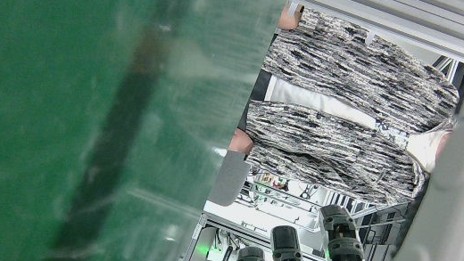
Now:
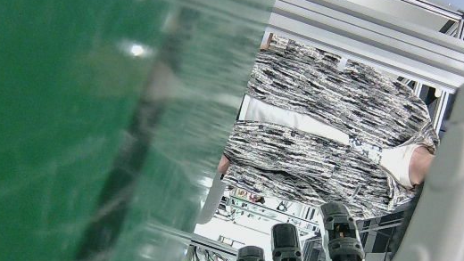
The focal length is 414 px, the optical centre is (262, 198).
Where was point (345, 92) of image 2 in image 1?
[374, 75]
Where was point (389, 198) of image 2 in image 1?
[414, 184]
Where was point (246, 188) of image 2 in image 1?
[269, 170]
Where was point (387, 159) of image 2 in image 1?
[414, 144]
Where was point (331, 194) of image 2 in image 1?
[355, 179]
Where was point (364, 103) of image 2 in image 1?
[393, 87]
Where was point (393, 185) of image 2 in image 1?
[418, 172]
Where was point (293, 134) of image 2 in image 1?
[318, 116]
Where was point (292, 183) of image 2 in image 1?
[315, 167]
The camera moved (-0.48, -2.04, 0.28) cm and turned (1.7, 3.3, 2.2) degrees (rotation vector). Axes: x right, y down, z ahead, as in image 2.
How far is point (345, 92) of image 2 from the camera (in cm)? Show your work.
In image 1: (374, 75)
Lens distortion: small
Without the rotation = (374, 75) rotated by (-1.7, -3.3, -2.2) degrees = (344, 86)
Disparity in y = 86 - 92 = -6 px, too small to triangulate
Depth by eye ~ 126.5 cm
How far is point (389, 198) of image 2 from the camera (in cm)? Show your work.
In image 1: (414, 184)
Lens distortion: small
Without the rotation = (414, 184) rotated by (-1.7, -3.3, -2.2) degrees = (387, 191)
Disparity in y = 191 - 198 = -7 px, too small to triangulate
Depth by eye ~ 137.6 cm
